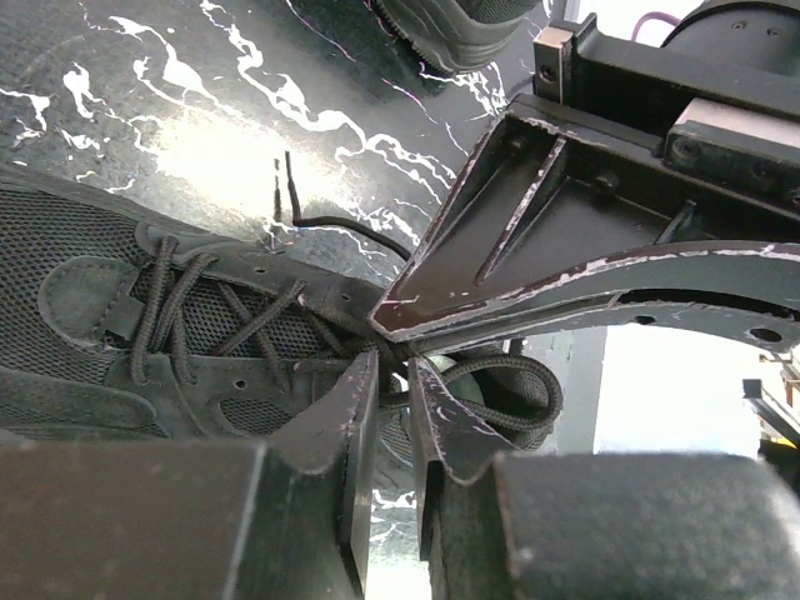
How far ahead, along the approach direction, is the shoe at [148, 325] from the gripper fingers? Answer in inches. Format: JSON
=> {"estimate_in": 0.4}
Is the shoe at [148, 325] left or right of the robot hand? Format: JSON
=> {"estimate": "left"}
